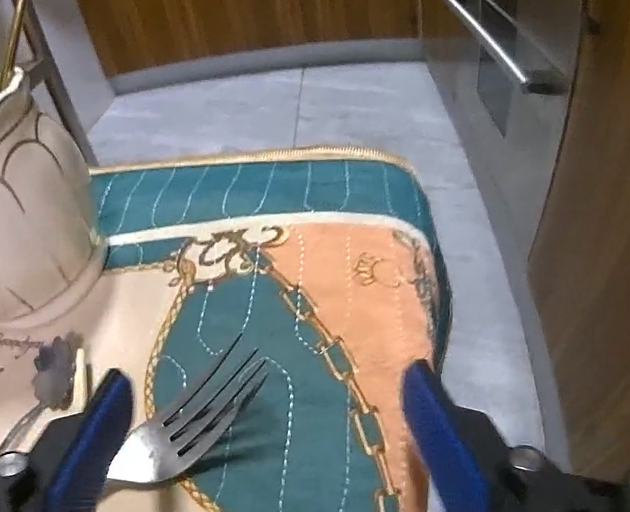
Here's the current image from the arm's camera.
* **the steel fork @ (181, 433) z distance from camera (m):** 0.134
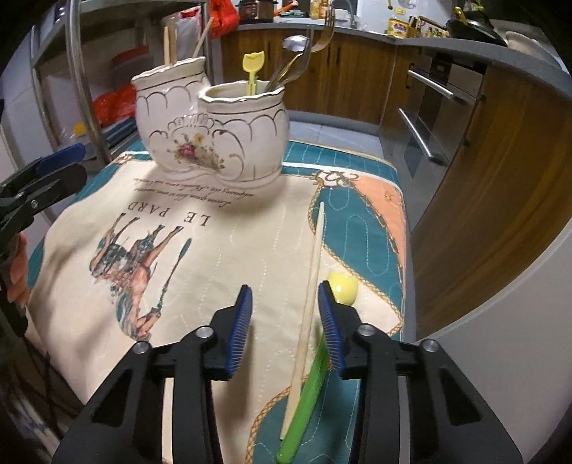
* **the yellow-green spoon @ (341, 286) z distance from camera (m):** 0.152
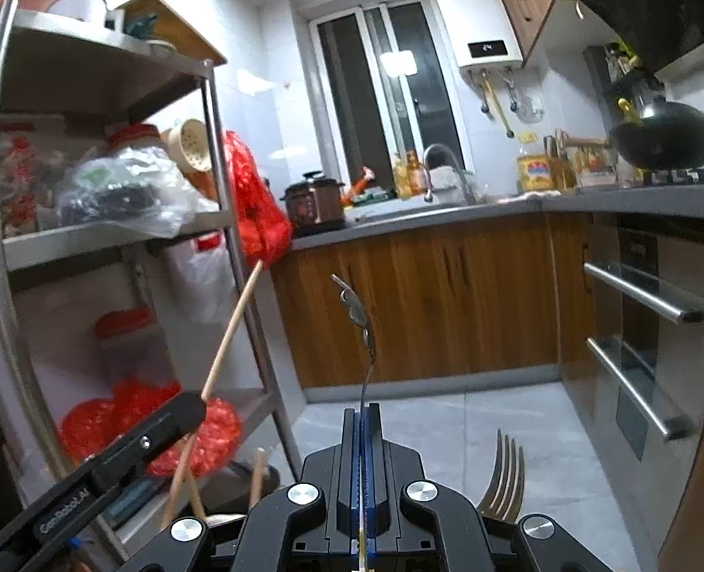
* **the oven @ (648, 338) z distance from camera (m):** 0.567
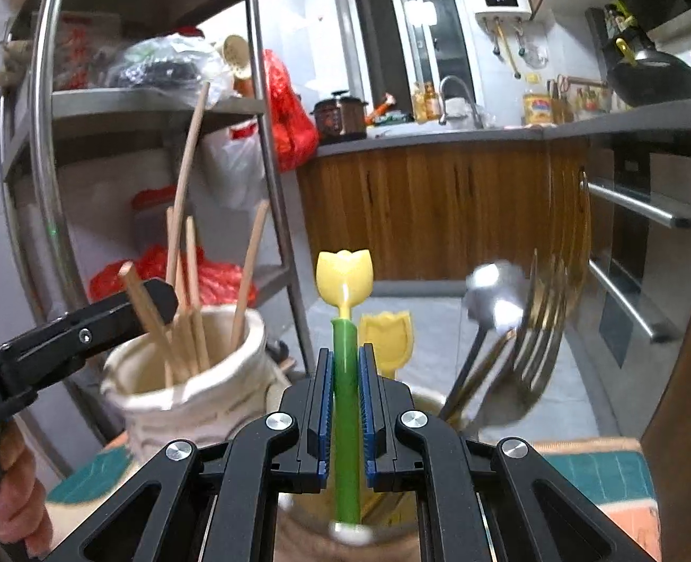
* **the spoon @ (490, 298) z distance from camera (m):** 0.109
